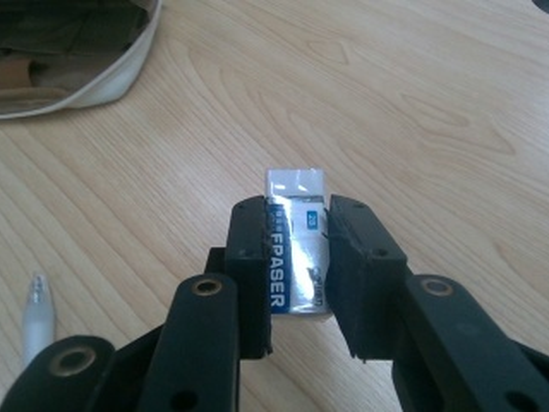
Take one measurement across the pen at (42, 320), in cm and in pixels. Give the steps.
True size ≈ 1.3 cm
Endpoints: (23, 320), (54, 320)
Size in pixels = 54 − 23 = 31 px
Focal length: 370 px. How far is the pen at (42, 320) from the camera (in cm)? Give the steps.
Depth = focal length × true size ÷ size in pixels = 370 × 1.3 ÷ 31 = 15.5 cm
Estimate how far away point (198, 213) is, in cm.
17.5
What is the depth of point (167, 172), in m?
0.188
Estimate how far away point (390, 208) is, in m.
0.168
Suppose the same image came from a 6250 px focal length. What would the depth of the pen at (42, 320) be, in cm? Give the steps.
Depth = focal length × true size ÷ size in pixels = 6250 × 1.3 ÷ 31 = 262.1 cm
